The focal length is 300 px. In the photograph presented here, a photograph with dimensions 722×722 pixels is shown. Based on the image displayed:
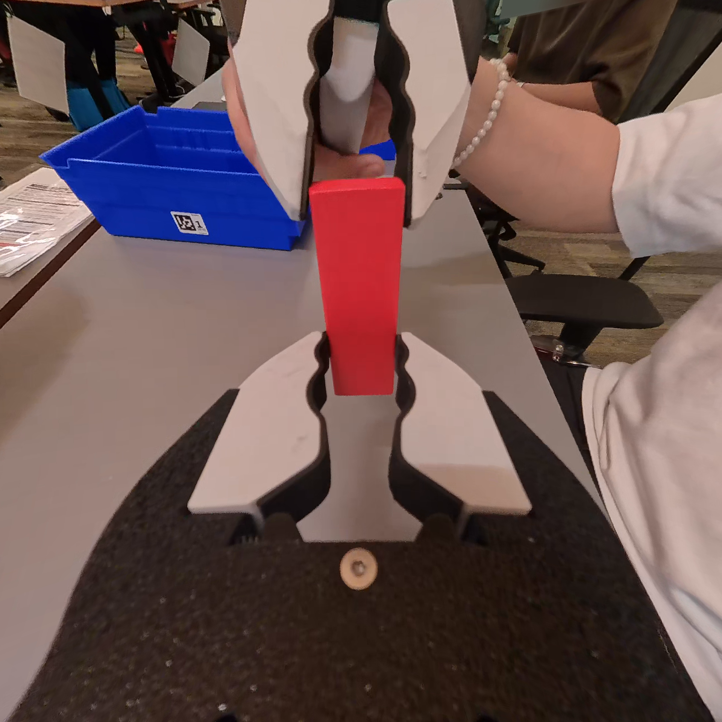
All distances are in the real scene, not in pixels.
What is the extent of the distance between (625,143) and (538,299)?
209 millimetres

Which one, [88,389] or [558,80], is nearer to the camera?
[88,389]

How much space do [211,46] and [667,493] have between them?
4.86 metres

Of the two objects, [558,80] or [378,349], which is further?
[558,80]

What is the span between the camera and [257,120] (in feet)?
0.31

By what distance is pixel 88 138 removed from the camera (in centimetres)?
39.9

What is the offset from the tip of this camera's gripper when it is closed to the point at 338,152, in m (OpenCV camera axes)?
(-0.013, -0.111, 0.033)

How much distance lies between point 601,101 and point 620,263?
4.178 feet

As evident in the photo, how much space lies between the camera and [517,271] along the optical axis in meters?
1.63

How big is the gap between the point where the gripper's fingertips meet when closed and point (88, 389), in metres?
0.30

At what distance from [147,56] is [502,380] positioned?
14.654ft

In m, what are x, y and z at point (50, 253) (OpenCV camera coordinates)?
(-0.418, -0.145, 0.408)

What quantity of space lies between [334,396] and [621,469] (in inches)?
11.41

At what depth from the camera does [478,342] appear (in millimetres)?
340

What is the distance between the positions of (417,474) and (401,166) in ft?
0.32

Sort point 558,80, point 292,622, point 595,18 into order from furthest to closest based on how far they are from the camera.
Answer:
point 558,80 → point 595,18 → point 292,622

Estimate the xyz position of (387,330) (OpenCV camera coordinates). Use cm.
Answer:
(1.1, -1.2, 12.4)

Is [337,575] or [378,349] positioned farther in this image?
[378,349]

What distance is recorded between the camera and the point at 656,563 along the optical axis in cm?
25.9

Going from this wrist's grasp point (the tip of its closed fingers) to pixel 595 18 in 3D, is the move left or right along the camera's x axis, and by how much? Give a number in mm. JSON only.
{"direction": "right", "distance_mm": 586}

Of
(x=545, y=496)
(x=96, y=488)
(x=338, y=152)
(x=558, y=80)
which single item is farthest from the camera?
(x=558, y=80)

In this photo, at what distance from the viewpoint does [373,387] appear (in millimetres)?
145

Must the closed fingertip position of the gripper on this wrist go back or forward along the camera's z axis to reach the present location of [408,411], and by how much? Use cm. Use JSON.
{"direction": "back", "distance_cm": 5.7}

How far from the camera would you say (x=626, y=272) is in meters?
0.93

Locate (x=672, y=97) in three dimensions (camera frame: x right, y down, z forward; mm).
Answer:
(839, -710, 817)

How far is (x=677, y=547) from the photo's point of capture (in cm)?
24.6

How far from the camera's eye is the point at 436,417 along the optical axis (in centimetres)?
8.3
